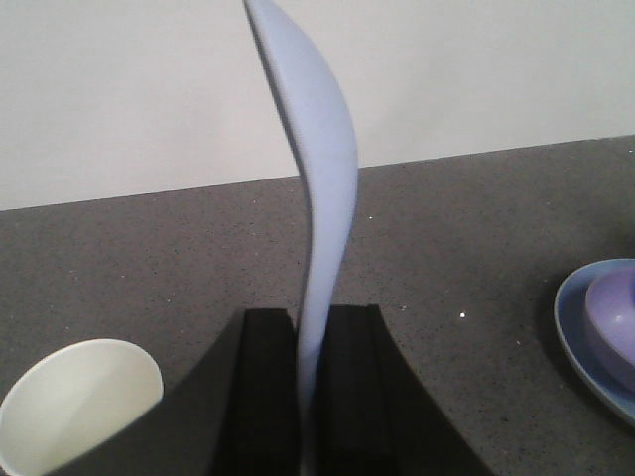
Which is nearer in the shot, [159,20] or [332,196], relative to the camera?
[332,196]

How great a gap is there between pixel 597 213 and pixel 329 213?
642mm

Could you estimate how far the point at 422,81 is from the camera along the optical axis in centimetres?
65.4

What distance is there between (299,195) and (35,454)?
16.93 inches

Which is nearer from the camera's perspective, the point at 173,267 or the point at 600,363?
the point at 600,363

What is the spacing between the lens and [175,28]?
547mm

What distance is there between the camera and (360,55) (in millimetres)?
614

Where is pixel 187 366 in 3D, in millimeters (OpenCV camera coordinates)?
(-109, 134, 440)

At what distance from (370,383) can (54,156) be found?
2.014 feet

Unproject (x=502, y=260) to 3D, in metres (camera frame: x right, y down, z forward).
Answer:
(0.218, 0.049, 0.553)

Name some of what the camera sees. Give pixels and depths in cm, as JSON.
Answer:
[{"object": "spoon", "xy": [322, 149], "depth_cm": 9.1}]

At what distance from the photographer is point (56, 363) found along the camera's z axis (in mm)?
303

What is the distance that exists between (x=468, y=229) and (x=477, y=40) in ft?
0.812

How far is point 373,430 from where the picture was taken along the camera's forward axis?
73 millimetres

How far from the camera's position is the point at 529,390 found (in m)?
0.422

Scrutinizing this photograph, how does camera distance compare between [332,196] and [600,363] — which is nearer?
[332,196]

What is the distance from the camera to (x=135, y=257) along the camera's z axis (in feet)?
1.829

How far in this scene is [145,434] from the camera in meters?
0.067
